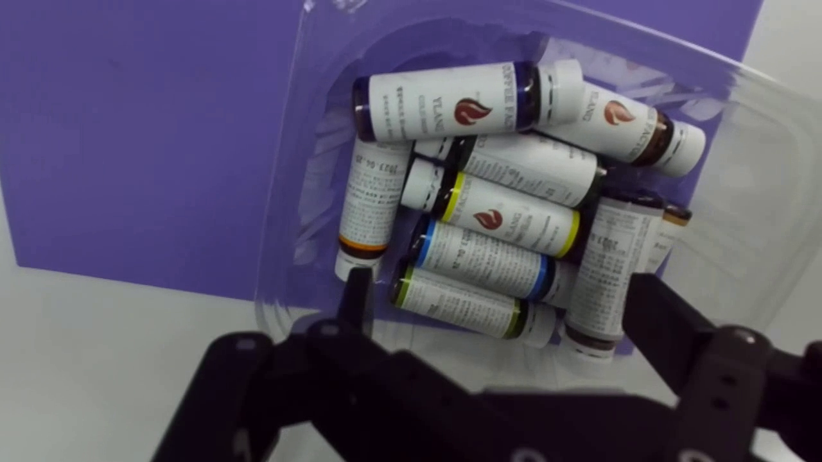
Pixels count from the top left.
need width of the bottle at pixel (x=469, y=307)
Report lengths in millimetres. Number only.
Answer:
21
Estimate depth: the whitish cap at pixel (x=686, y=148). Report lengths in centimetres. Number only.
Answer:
18.7
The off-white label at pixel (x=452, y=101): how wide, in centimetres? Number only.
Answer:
2.3
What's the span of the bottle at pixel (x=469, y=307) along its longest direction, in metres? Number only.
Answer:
0.081
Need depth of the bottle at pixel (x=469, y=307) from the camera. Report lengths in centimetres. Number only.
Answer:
21.6
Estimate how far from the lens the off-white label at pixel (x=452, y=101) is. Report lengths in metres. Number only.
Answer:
0.160
